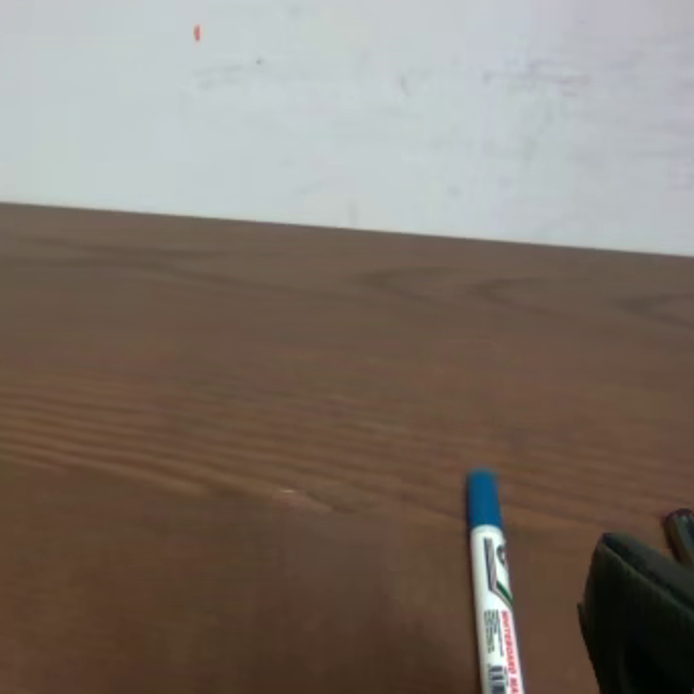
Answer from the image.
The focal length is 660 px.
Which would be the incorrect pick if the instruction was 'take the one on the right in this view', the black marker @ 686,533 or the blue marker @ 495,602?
The blue marker
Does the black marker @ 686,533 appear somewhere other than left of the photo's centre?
Yes
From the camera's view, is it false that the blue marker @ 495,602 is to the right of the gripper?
No
